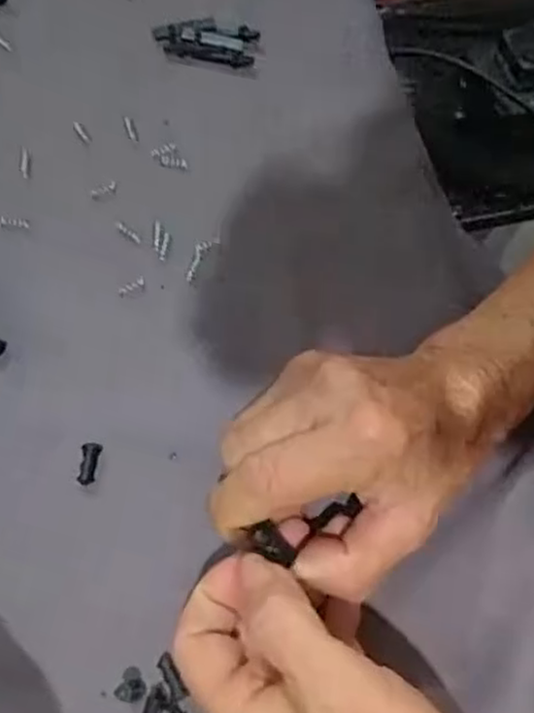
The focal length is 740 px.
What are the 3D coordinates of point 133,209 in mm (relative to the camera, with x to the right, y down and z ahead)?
(-66, -73, 366)

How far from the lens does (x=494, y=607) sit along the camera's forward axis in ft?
0.945

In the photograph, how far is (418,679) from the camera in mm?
276

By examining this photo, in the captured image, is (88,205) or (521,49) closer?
(88,205)

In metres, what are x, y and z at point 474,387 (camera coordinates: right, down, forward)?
(0.079, 0.012, 0.284)

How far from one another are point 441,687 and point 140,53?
1.128ft

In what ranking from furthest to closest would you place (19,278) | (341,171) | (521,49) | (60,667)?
(521,49) > (341,171) > (19,278) > (60,667)

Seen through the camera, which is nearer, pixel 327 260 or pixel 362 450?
pixel 362 450

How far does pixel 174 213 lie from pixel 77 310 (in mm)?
68

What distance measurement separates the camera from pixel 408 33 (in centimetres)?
61.2

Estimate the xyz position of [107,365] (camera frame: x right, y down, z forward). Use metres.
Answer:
(-0.072, 0.004, 0.330)

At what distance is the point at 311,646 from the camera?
0.707 feet

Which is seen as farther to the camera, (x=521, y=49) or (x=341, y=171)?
(x=521, y=49)

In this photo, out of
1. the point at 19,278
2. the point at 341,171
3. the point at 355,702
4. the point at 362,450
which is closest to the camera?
the point at 355,702

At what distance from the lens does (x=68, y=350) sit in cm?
33.4

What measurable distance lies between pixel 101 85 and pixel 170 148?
0.179 ft

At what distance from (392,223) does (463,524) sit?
16.2cm

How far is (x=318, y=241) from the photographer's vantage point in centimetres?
37.4

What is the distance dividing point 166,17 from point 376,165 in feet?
0.482

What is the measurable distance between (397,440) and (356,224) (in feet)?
0.549

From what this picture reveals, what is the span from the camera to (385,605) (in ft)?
0.944

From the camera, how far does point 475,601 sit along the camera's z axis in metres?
0.289

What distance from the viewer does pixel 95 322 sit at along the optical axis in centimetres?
34.1
